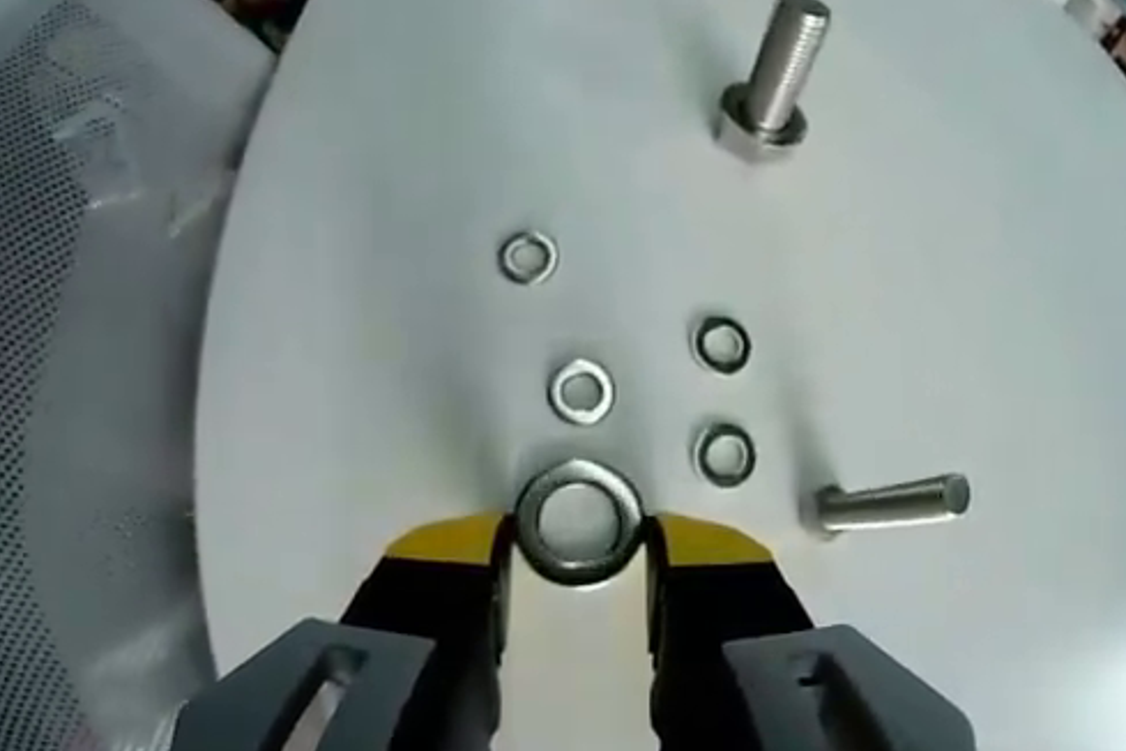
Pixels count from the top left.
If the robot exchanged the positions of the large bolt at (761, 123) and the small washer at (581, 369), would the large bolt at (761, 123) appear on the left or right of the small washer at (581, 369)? Left.
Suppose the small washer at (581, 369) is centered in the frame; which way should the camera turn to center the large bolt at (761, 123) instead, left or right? Right.
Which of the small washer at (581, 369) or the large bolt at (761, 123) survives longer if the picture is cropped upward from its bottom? The large bolt.
